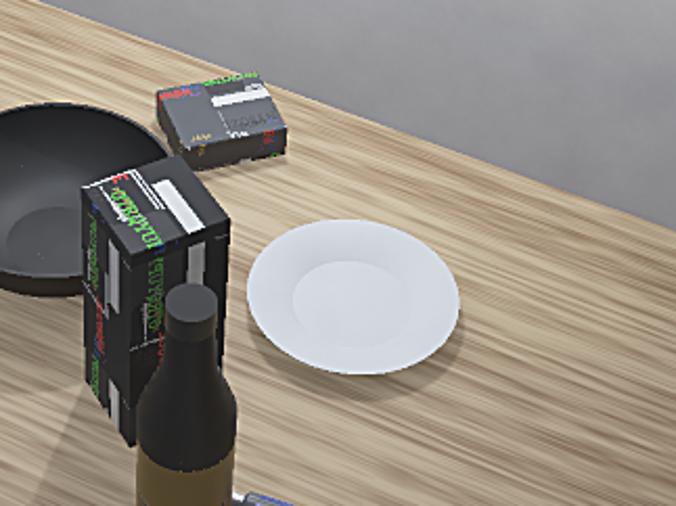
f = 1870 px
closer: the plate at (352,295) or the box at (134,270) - The box.
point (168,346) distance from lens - 106 centimeters.
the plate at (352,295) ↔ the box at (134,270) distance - 27 centimeters.
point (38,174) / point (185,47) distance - 42 centimeters.
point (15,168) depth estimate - 142 centimeters.
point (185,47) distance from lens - 181 centimeters.
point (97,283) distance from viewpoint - 121 centimeters.
